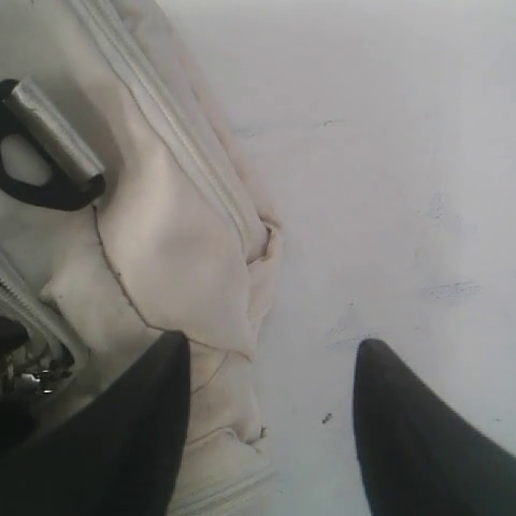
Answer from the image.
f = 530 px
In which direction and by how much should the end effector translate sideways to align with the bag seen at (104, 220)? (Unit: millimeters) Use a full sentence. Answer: The lateral shift required before the jaws line up with the bag seen at (104, 220) is 56 mm to the left.
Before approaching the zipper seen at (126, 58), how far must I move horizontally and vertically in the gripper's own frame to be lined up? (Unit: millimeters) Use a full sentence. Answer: To center the zipper seen at (126, 58) on the tool axis, the gripper moves 48 mm to the left and 66 mm up.
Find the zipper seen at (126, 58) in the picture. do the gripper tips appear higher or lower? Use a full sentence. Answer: The gripper tips are lower in the picture.
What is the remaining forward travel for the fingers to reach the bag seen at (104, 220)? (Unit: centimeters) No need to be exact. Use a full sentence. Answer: Measured along the approach axis, the fingertips are short of the bag seen at (104, 220) by 7 cm.
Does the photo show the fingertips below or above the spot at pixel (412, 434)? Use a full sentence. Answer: In the photo, the fingertips are above the spot at pixel (412, 434).
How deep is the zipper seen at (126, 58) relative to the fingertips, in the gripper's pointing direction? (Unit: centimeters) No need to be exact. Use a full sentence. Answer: Ignoring sideways offset, the zipper seen at (126, 58) is ahead of the fingertips along the approach axis by 9 cm.
